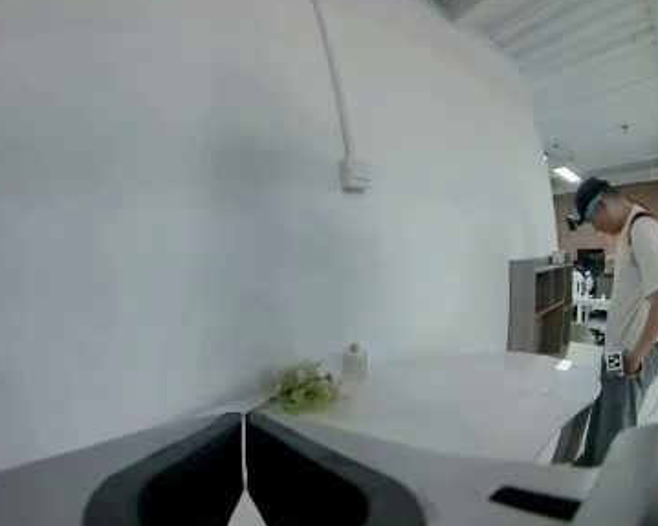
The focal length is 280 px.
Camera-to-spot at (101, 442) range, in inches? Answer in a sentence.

The spot at (101, 442) is at a depth of 17.3 inches.

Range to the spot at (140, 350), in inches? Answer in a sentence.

The camera depth at the spot at (140, 350) is 20.3 inches.

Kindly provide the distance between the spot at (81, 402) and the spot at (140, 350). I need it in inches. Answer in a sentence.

Measured point to point, the spot at (81, 402) and the spot at (140, 350) are 8.0 inches apart.

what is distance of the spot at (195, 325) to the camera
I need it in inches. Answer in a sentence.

The distance between the lens and the spot at (195, 325) is 23.2 inches.

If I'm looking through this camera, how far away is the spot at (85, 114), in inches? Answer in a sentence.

The spot at (85, 114) appears at a camera distance of 18.1 inches.

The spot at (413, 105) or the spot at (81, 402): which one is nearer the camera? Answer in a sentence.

Of the two, the spot at (413, 105) and the spot at (81, 402), the one nearest the camera is the spot at (81, 402).

